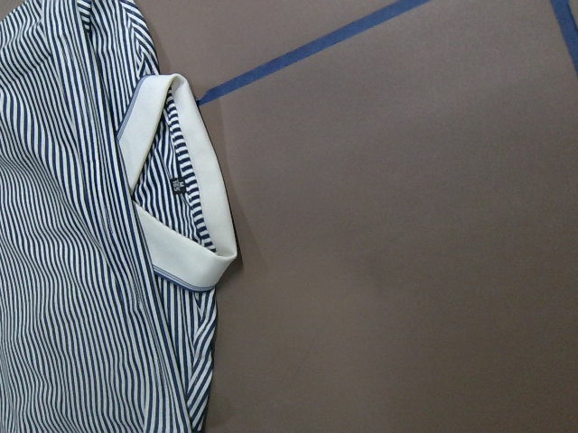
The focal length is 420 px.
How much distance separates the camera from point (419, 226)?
286 millimetres

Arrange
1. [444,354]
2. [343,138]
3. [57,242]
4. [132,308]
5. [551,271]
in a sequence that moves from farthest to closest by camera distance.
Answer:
[57,242] > [132,308] > [343,138] > [444,354] > [551,271]

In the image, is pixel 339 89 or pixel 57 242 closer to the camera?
pixel 339 89

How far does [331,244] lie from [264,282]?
0.063 meters

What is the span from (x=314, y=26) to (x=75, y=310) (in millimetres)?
327

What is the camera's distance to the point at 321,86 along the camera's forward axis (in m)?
0.314

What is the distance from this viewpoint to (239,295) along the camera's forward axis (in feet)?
1.100

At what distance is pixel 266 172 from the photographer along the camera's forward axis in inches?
12.93

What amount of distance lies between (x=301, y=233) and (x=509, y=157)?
15.0cm

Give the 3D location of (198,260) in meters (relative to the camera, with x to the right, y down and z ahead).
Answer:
(-0.074, 0.036, 0.336)

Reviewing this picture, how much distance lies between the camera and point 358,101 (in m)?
0.304

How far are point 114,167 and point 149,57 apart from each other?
101 mm

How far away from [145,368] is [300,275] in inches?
6.34

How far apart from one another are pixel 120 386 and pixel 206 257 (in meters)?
0.147

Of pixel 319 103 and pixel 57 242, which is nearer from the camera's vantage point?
pixel 319 103

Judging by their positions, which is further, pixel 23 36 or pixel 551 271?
pixel 23 36

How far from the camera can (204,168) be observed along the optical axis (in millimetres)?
340

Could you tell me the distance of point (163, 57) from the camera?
14.41 inches

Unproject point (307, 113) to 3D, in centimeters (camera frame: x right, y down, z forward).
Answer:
(1.3, -7.8, 31.7)

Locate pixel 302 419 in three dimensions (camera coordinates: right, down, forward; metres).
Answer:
(0.010, 0.152, 0.311)

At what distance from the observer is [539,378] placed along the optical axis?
257 millimetres

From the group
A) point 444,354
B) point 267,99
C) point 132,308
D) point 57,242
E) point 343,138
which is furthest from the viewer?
point 57,242

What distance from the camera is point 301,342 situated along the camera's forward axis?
31.4cm
